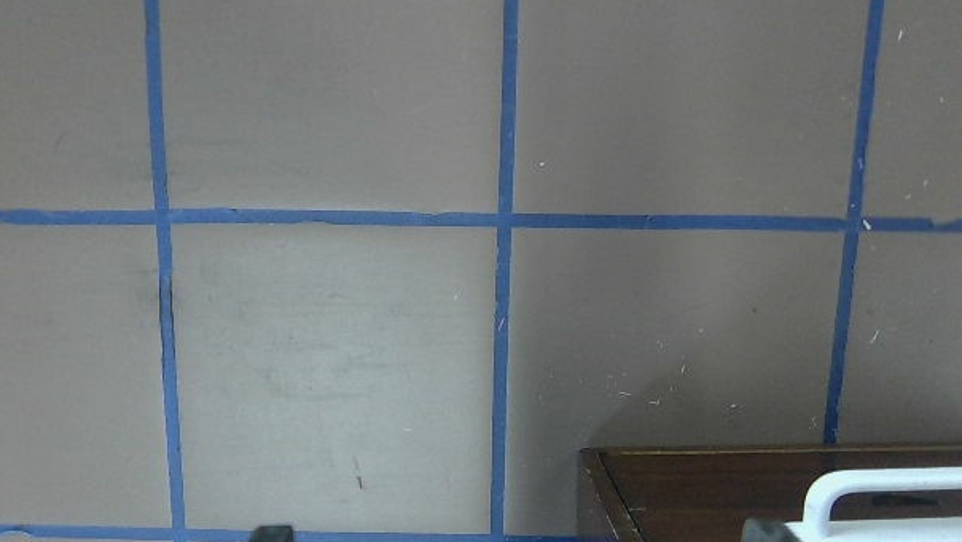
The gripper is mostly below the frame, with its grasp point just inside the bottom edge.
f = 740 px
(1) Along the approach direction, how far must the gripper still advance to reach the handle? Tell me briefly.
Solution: About 22.7 centimetres, forward only.
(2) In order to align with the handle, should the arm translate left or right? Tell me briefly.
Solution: Looks like right.
